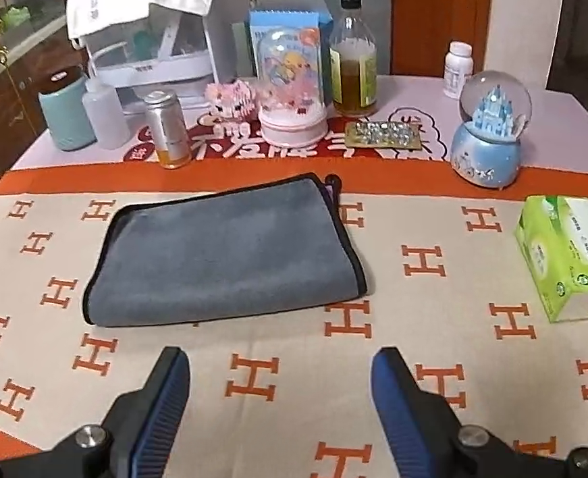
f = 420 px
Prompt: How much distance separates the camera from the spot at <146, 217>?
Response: 511 mm

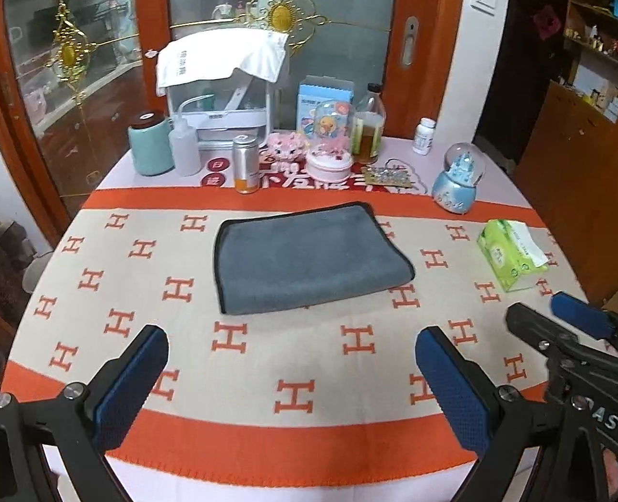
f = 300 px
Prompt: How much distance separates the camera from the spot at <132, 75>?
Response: 683 mm

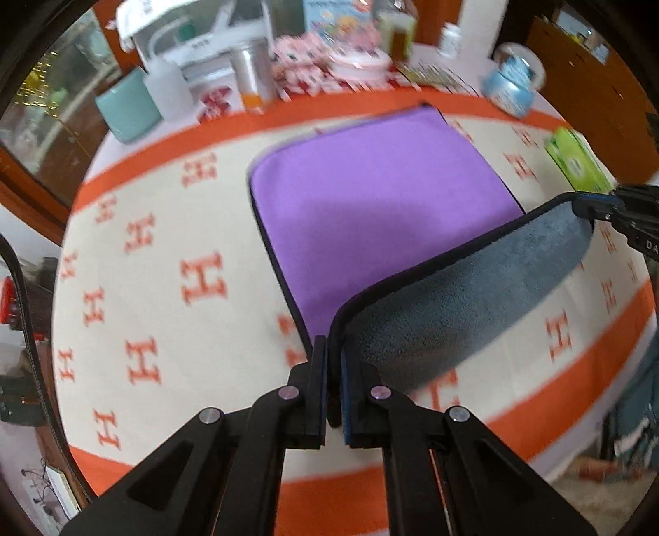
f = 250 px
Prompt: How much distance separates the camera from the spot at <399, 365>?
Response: 141 mm

